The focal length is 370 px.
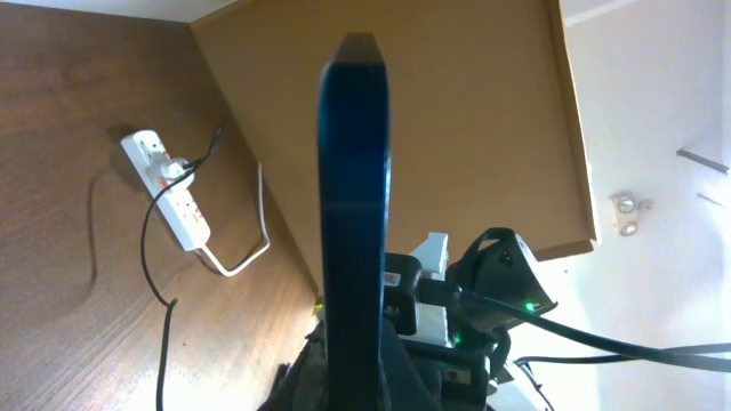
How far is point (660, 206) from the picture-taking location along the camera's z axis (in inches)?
102.77

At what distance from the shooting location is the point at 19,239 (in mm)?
389

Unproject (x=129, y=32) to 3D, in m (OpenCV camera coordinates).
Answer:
(-0.423, -0.311, 0.657)

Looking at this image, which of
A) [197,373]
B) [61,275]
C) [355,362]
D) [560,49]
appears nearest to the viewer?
[355,362]

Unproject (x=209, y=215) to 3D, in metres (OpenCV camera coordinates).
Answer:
(-0.304, 0.018, 0.719)

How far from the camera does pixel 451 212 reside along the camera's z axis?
959 mm

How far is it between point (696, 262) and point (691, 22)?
1650mm

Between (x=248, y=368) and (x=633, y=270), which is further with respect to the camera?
(x=633, y=270)

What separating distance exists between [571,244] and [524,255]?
816mm

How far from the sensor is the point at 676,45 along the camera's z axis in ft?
7.502

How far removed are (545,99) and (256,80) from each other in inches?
27.00

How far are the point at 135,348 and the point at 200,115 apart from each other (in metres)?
0.500

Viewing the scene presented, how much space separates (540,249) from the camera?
96.9 cm

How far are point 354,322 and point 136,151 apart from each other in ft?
2.040

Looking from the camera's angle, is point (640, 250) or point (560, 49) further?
point (640, 250)

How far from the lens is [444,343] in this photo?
221mm

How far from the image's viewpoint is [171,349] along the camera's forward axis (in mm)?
534

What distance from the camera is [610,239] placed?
273.8 cm

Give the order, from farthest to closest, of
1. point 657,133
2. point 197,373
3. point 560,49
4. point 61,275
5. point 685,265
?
point 685,265 → point 657,133 → point 560,49 → point 197,373 → point 61,275

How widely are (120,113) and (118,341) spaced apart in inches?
13.59

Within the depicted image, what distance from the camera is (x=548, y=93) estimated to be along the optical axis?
83.7cm

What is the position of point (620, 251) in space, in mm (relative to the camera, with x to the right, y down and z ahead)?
(1905, 341, 2752)

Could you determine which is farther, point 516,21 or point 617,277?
point 617,277
